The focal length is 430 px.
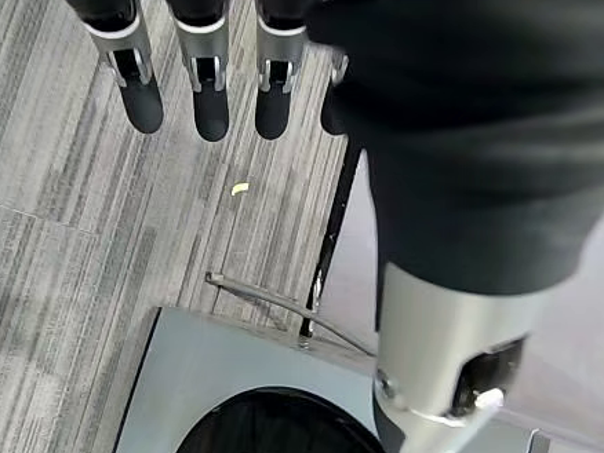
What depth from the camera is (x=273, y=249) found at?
100.9cm

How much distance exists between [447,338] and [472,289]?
0.044 feet

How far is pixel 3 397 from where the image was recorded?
1.963ft

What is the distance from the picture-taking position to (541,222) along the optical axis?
0.065 metres

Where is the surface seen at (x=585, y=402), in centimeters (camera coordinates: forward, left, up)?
(84.1, -53.3, -33.6)

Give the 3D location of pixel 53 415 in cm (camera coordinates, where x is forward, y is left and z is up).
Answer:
(65.0, 40.6, -30.8)

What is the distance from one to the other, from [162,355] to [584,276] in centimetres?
86.3

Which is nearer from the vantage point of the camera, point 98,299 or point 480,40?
point 480,40

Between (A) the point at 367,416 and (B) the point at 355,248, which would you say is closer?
(A) the point at 367,416

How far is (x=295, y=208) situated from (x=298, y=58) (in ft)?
3.009

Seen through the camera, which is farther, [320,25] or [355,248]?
[355,248]

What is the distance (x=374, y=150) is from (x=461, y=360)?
4.6cm

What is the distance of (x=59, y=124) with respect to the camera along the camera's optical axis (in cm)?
65.8

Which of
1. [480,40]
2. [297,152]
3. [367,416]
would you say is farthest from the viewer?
[297,152]

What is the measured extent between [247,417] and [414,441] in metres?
0.597

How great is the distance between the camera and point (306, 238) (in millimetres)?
1093

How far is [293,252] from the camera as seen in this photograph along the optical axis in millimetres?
1056

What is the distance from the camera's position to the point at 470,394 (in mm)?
91

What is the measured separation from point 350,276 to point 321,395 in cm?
65.8

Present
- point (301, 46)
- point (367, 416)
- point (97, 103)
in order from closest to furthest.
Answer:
point (301, 46) → point (367, 416) → point (97, 103)

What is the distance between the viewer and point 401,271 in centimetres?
8.1

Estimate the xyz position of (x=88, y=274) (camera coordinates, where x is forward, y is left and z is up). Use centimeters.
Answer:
(69.3, 36.1, -8.2)

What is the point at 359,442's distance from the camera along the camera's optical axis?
1.702 feet
